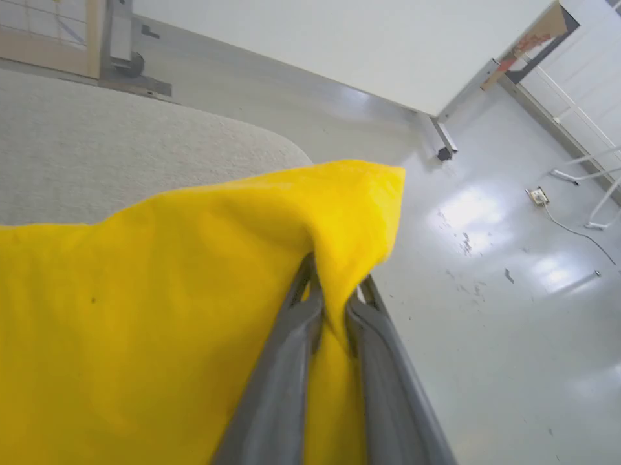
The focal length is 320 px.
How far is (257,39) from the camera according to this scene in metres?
0.89

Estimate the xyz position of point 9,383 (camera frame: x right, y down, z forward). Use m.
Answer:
(-0.131, 0.066, 0.139)

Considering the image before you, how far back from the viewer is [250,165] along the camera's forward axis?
0.34m

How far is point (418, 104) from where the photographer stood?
1.20 m

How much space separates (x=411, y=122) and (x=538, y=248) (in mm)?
715

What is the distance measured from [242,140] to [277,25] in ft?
2.28

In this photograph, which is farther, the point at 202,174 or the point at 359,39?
the point at 359,39

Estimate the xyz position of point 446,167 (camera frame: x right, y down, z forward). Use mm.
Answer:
(535, -255, 1236)

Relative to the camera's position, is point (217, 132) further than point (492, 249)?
No

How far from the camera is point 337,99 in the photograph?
1.14 m

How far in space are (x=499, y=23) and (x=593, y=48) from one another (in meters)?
1.86

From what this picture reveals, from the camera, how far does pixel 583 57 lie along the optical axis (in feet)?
6.99

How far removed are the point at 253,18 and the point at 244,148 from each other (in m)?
0.69

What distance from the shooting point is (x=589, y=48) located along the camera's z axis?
6.840ft

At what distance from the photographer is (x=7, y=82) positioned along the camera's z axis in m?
0.26

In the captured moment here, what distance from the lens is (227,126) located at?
358 mm

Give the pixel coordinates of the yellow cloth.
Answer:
(134, 310)

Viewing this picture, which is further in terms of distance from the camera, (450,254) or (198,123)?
(450,254)
